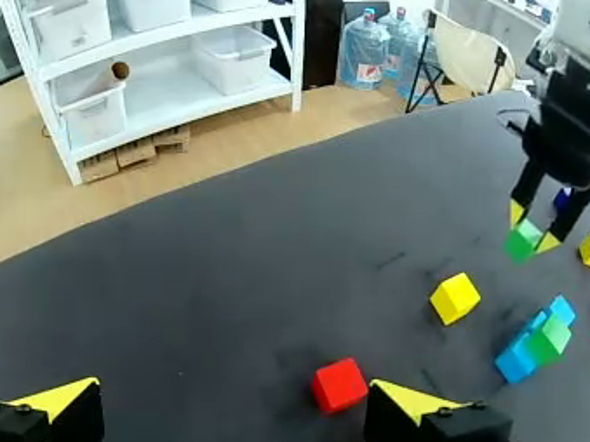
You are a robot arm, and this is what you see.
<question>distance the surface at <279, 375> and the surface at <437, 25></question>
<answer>1.70 m</answer>
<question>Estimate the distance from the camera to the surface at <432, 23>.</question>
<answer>1.45 m</answer>
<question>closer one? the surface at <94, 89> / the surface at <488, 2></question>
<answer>the surface at <94, 89></answer>
